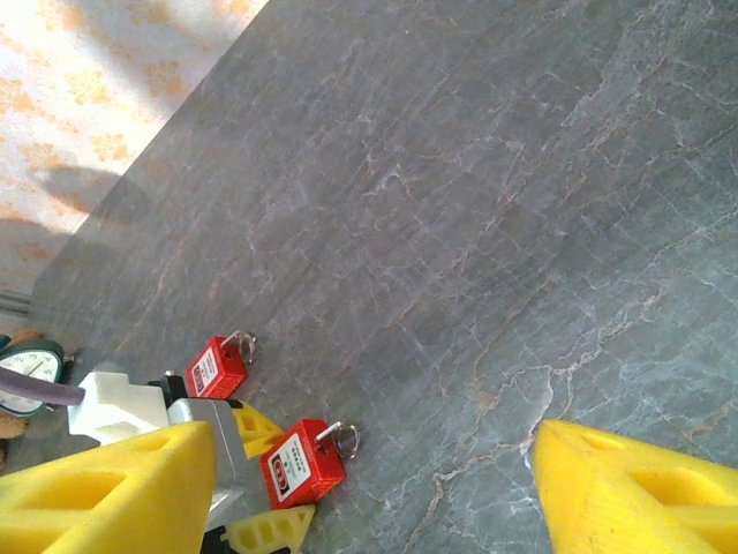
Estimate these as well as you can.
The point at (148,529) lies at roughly 7 cm from the camera.
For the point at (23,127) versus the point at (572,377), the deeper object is the point at (23,127).
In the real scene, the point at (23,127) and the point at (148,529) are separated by 73 cm, point to point.
